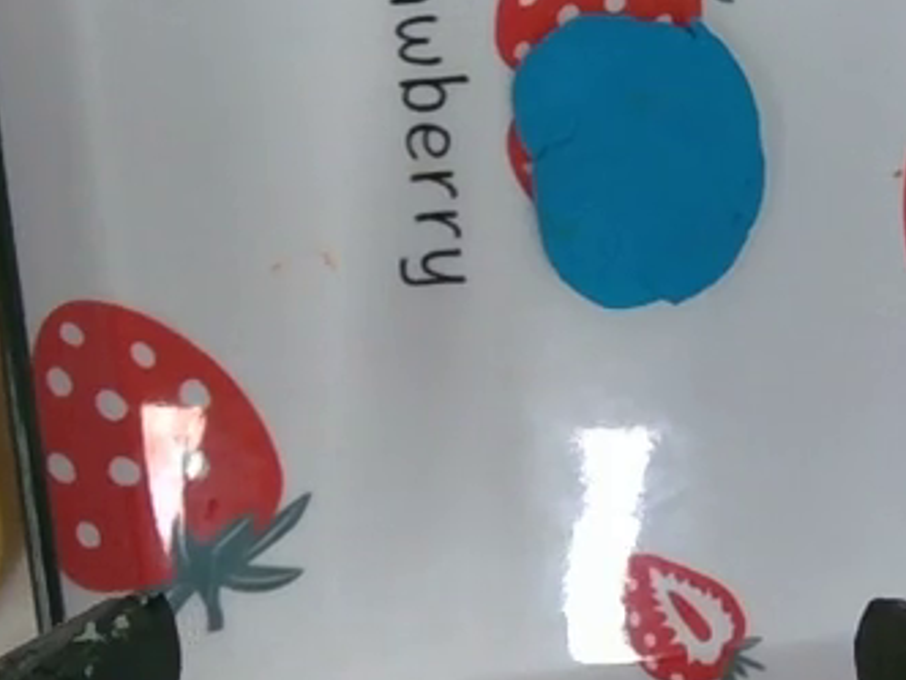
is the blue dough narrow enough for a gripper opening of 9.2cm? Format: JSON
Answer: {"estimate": true}
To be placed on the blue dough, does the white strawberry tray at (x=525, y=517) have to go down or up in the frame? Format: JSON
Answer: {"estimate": "up"}
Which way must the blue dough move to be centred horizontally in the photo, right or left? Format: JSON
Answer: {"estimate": "left"}
